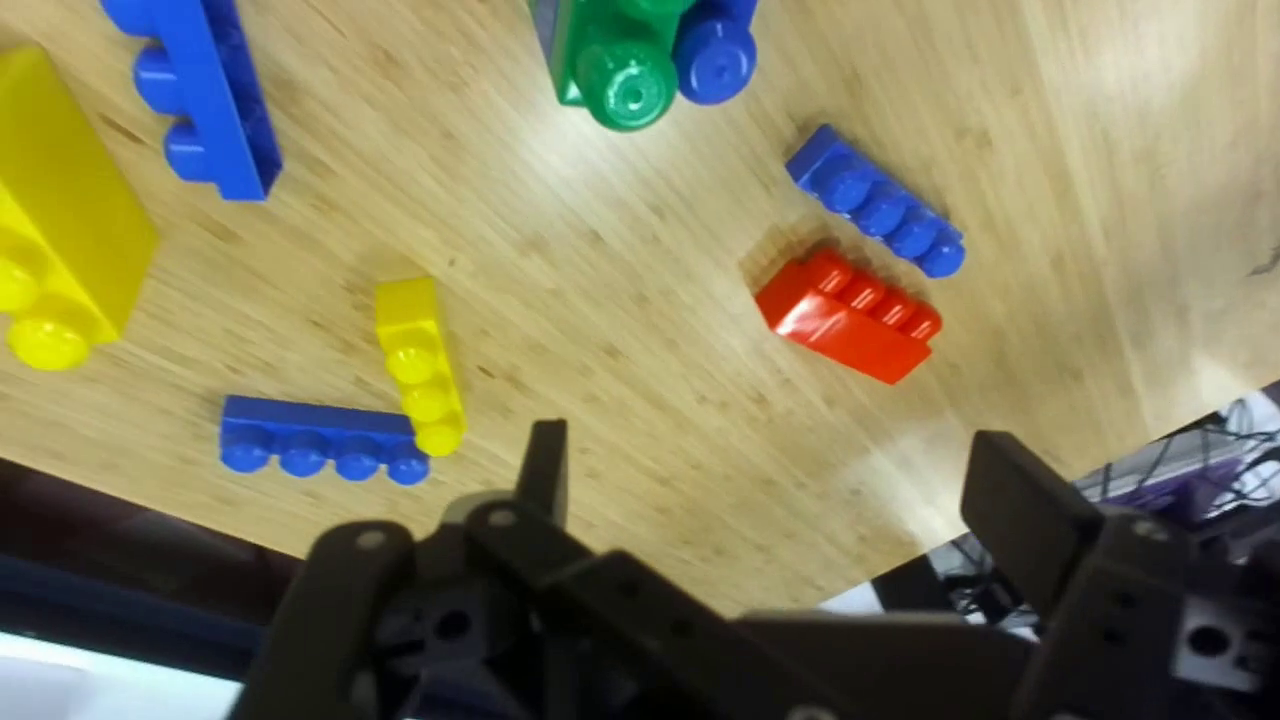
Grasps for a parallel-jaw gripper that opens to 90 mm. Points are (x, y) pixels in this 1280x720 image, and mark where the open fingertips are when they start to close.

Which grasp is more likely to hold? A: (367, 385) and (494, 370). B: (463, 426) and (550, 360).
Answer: A

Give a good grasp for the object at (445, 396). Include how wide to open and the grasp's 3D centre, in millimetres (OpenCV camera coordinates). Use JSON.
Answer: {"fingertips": [[383, 375], [472, 358]], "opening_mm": 51, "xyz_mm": [-122, 2, 424]}

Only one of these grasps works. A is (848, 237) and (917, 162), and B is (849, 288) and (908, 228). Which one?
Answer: A

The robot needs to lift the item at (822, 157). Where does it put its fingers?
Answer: [[847, 232], [913, 165]]

